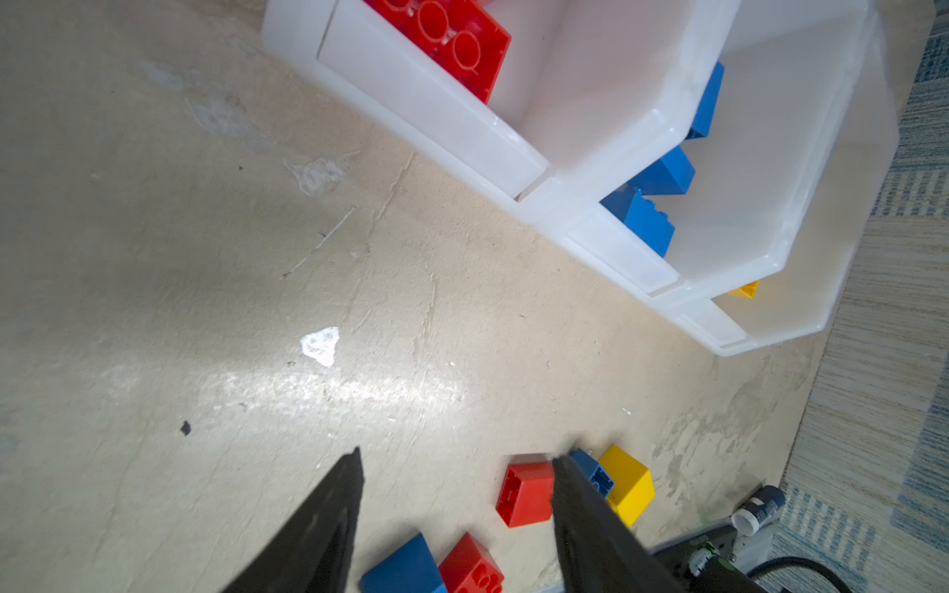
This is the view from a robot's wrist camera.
So in this shot, is the yellow brick at <630, 497> right or left of the blue lego at <407, 573>?
(A) right
(B) left
Answer:
(A) right
Hey, the gripper's getting a bit close to the blue brick at <703, 130> — which way should it scoot sideways to back off?
(A) right
(B) left
Answer:
(B) left
To get the small red lego at <525, 497> onto the blue brick at <703, 130>, is the required image direction down or up?
(A) down
(B) up
Answer:
(B) up
What is the camera-frame offset (left/right, up/down, forward/back) of the small red lego at <525, 497> relative to the blue lego at <407, 573>?
(A) left: 72 millimetres, up: 19 millimetres and forward: 34 millimetres
(B) right: 72 millimetres, up: 19 millimetres and forward: 34 millimetres
Answer:
(B) right: 72 millimetres, up: 19 millimetres and forward: 34 millimetres
On screen, must the yellow brick at <630, 497> move down or up to reach the blue brick at <703, 130>?
(A) down
(B) up
Answer:
(B) up
